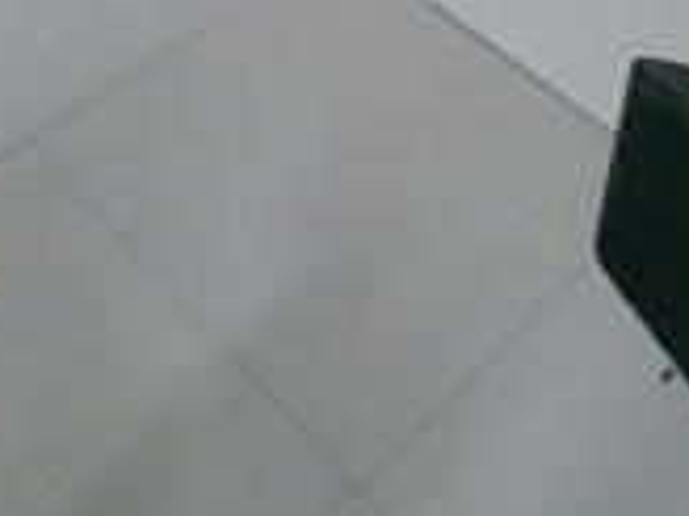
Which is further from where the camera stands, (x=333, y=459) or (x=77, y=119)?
(x=77, y=119)

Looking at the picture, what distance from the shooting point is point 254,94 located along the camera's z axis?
191mm

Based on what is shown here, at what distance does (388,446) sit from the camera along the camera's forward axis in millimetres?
158

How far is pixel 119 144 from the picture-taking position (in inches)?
7.08

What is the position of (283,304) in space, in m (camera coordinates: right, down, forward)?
(-0.012, 0.008, 0.168)

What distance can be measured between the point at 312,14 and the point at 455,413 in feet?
0.314

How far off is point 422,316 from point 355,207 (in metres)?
0.026

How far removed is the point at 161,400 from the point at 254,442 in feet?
0.057

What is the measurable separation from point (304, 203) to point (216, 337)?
0.110 feet

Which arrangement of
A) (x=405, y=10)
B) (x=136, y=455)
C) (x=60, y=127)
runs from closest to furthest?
(x=136, y=455) → (x=60, y=127) → (x=405, y=10)

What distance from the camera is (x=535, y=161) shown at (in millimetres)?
193

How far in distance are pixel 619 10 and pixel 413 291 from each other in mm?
93

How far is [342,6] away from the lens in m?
0.208

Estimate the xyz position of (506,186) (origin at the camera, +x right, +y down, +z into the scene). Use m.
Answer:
(0.032, -0.015, 0.188)

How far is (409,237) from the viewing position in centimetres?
17.9

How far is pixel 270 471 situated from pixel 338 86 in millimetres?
85

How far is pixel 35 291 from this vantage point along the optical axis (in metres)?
0.161

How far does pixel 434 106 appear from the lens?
0.196 meters

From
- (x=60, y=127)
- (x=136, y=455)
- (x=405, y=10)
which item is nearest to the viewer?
(x=136, y=455)

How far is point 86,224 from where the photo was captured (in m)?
0.170

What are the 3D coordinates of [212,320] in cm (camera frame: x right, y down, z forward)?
(-2.4, 1.1, 16.4)

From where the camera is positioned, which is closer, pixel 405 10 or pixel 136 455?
pixel 136 455
